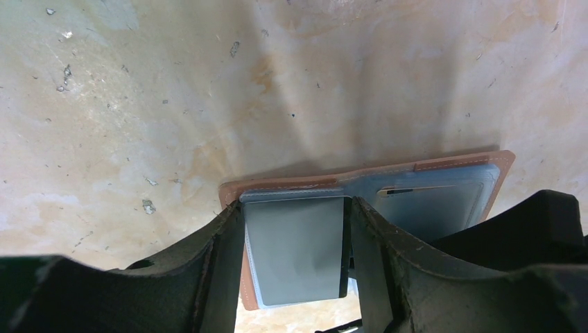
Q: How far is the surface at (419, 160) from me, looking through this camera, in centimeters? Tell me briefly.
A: I'd say 16.1 cm.
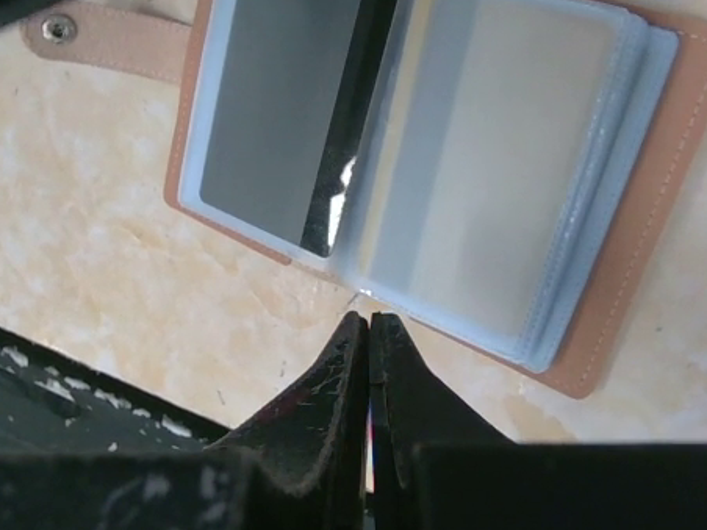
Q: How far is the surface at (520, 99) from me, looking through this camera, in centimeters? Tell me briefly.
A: I'd say 17.0 cm.
